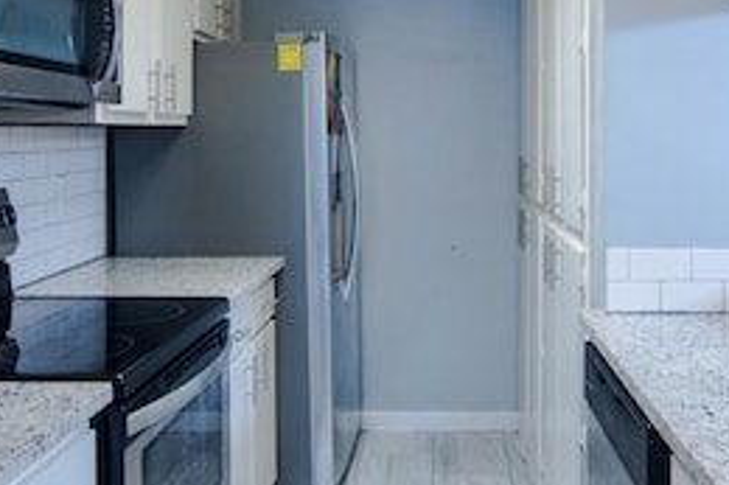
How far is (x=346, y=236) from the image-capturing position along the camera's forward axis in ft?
10.5

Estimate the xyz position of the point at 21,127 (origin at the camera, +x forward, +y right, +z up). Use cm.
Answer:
(242, -101, 35)

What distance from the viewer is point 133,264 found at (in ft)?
9.23

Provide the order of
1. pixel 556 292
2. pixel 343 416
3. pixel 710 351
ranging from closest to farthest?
1. pixel 710 351
2. pixel 556 292
3. pixel 343 416

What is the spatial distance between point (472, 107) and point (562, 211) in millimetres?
1303

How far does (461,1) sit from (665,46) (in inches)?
73.0

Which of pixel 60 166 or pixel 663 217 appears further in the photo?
pixel 60 166

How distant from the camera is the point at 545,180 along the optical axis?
2776 mm

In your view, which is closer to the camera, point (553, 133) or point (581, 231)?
point (581, 231)

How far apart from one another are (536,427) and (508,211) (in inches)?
41.5

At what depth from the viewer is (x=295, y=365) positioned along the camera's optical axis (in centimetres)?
298

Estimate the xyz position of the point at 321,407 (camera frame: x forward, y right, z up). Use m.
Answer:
(3.03, -0.15, -0.59)

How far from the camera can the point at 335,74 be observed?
3003 mm

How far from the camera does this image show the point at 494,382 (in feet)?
12.4

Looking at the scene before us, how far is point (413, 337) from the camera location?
3.78 metres

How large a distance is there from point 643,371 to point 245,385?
4.57 ft

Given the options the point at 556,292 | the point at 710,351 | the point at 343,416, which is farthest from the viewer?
the point at 343,416

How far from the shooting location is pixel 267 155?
2.87 m

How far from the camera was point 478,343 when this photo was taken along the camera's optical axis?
3762 mm

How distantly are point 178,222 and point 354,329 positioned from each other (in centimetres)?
92

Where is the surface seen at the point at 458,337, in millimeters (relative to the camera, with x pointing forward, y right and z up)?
(3766, 452, -429)

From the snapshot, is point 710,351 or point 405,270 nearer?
point 710,351

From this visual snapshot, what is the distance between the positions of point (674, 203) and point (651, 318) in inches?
11.1
